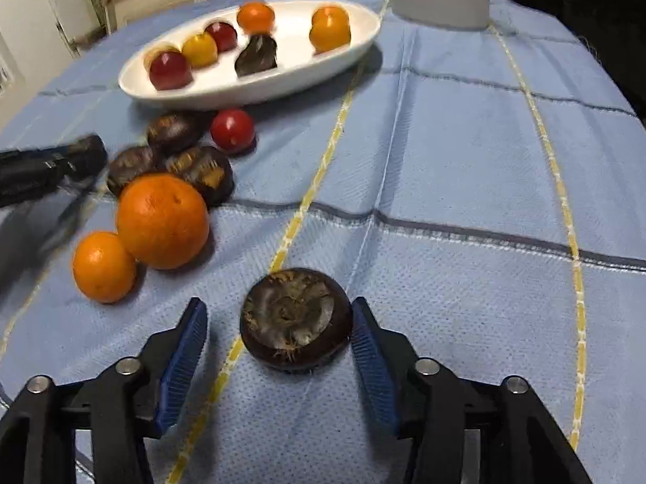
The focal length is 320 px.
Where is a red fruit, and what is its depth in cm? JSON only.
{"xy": [231, 130], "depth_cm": 19.1}
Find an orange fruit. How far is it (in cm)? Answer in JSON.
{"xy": [162, 214], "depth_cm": 13.4}
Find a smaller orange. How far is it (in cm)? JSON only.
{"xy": [255, 16], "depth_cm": 30.7}
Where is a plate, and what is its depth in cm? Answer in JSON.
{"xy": [220, 94], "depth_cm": 19.7}
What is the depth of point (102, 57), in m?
0.486
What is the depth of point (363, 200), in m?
0.163
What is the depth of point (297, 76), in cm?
19.6
